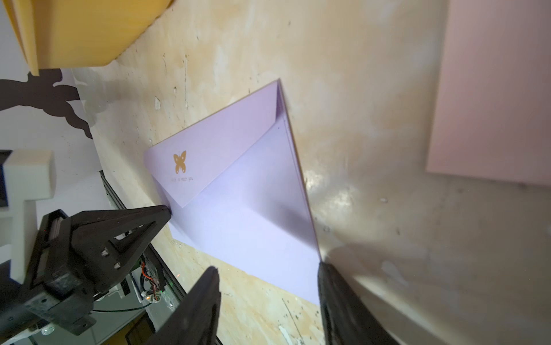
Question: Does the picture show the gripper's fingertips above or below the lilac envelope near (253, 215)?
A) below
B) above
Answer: A)

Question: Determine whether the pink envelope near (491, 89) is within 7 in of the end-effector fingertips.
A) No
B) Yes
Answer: B)

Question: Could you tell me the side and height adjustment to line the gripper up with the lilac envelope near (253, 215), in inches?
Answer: left by 0.4 in / up by 0.2 in

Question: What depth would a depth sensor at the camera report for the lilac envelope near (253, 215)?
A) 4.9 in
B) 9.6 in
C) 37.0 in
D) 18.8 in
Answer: A)

